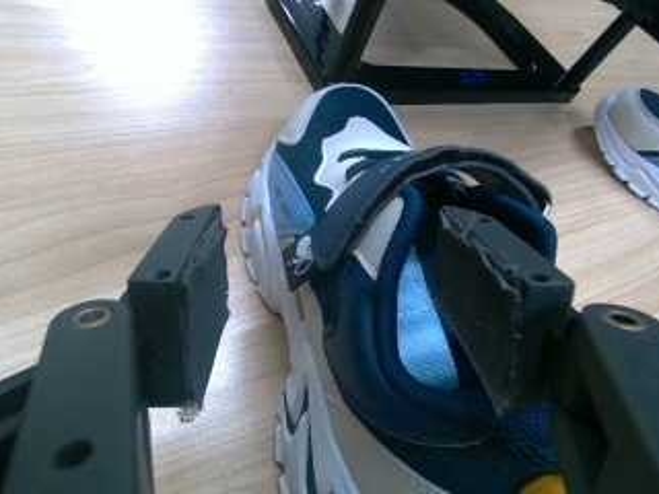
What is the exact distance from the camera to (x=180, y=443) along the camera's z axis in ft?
0.51

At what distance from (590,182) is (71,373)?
382mm

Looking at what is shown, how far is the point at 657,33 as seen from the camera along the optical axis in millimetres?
627

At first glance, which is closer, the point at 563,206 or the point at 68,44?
the point at 68,44

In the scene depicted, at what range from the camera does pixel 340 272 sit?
5.25 inches

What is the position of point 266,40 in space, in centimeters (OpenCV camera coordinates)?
(-4.5, -14.6, 31.3)

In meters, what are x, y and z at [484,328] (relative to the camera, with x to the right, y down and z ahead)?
(0.030, 0.016, 0.089)

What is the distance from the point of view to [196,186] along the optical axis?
222mm

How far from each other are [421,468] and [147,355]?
0.249 ft

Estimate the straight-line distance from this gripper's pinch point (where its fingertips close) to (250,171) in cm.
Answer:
14.3

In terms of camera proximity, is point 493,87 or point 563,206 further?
point 493,87

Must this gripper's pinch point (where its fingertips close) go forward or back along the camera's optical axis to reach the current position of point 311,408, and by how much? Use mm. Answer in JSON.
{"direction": "forward", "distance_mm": 39}

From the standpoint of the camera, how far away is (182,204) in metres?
0.21

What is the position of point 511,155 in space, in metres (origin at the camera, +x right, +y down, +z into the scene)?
(0.133, -0.067, 0.336)

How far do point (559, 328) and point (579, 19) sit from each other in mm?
622

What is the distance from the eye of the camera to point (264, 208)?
0.19 metres

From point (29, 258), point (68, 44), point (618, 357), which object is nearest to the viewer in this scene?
point (618, 357)

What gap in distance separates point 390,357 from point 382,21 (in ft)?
1.15

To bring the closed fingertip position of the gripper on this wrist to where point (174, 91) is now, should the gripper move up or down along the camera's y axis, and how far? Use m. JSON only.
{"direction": "up", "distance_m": 0.086}

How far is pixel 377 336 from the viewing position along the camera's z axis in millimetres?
119

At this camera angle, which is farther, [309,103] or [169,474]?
[309,103]

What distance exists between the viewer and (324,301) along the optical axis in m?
0.14

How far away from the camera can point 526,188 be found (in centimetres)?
15.0

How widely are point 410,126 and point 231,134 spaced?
13.0 cm

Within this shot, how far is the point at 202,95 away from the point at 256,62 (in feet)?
0.18

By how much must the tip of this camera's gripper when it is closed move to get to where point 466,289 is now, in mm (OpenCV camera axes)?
(30, 13, -12)

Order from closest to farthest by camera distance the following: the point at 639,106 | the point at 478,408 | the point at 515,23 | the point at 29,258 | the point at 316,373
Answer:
the point at 478,408 < the point at 316,373 < the point at 29,258 < the point at 639,106 < the point at 515,23
